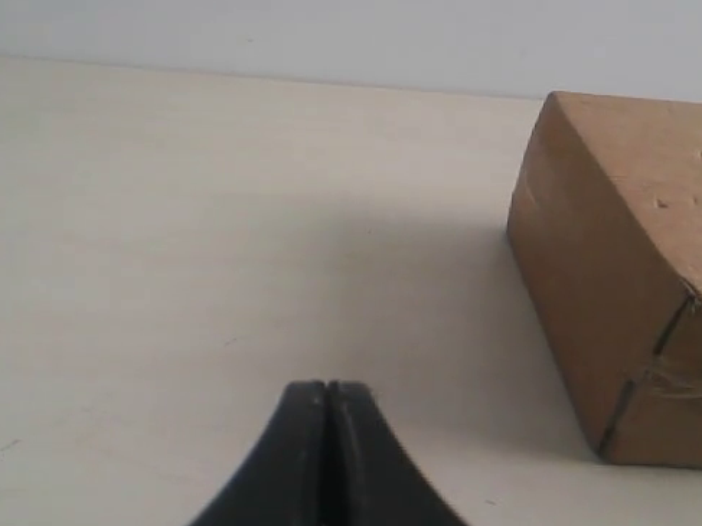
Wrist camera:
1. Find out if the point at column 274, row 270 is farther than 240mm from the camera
yep
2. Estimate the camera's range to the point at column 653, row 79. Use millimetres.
695mm
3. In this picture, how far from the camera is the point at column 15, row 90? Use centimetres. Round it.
58cm
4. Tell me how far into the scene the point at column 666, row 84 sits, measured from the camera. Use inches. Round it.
27in
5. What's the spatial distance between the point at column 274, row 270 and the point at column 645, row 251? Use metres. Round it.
0.21m
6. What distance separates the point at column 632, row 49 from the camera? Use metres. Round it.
0.67m
